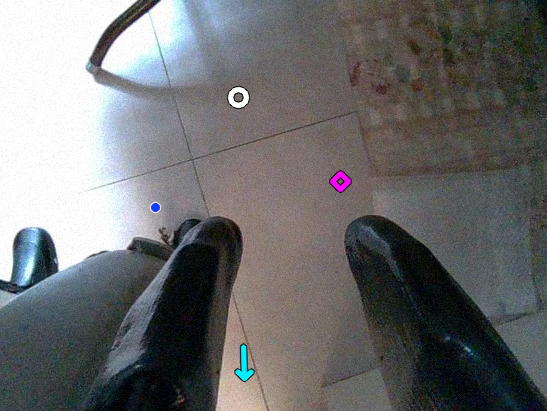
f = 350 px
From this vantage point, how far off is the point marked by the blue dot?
63.3 centimeters
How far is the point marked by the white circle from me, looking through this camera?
64.0 centimeters
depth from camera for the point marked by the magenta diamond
66.4 centimeters
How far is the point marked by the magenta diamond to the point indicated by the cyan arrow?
42.1 centimeters
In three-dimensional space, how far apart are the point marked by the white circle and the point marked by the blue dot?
25.4 centimeters
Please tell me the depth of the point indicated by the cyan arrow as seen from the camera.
66.6 centimeters
